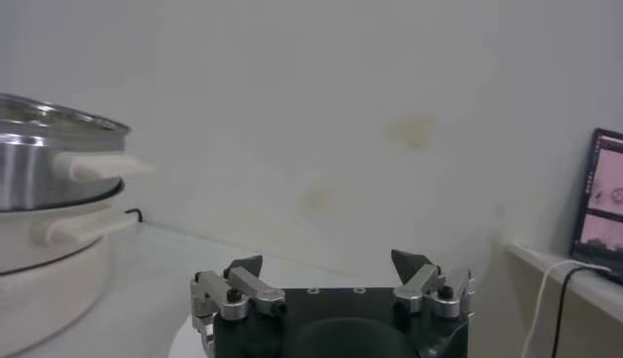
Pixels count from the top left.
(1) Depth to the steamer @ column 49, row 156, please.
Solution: 27.4 cm.
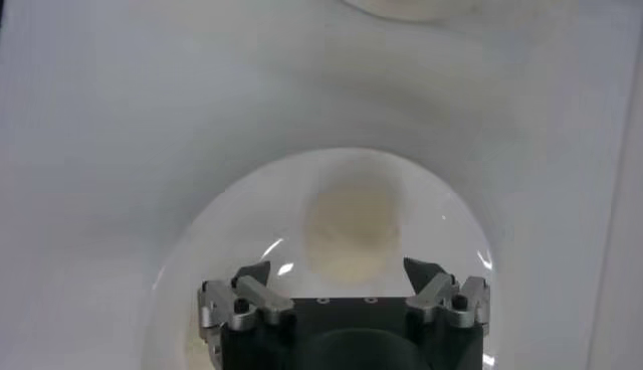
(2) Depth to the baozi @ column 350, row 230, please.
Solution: 28.9 cm.
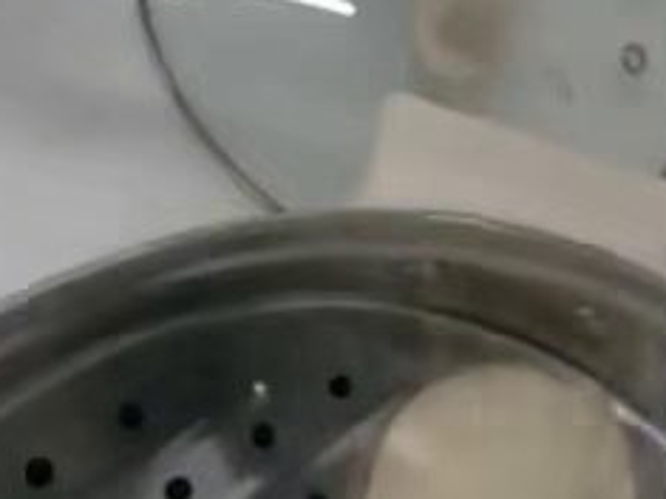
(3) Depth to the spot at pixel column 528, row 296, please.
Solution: 21.9 cm.
